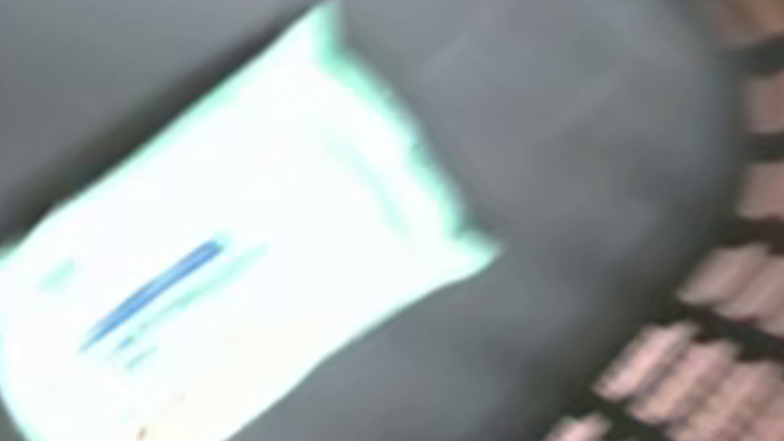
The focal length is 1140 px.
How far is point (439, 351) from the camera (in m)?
0.335
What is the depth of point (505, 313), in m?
0.338
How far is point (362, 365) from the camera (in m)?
0.331
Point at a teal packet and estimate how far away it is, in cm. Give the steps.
Position in the image: (274, 222)
Opposite edges: (9, 409), (414, 127)
Size in pixels = √((414 − 9)² + (409 − 127)²) = 494 px
True size ≈ 13.8 cm
Distance from the camera = focal length × true size ÷ size in pixels = 1140 × 13.8 ÷ 494 = 31.8 cm
